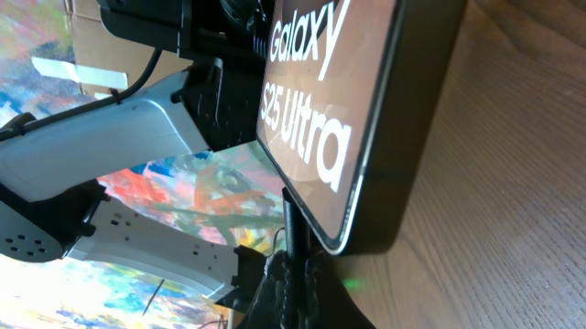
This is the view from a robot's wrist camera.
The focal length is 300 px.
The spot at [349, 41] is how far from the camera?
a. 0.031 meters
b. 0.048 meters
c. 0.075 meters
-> b
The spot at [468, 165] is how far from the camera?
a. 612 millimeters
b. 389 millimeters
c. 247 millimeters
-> c
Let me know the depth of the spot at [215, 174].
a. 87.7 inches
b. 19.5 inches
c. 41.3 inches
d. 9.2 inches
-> c
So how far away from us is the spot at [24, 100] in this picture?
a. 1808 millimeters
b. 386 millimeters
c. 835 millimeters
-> c
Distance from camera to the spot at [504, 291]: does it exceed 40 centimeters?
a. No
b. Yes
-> a
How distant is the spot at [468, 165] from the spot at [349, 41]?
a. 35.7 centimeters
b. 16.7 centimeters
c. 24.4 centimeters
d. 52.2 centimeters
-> c
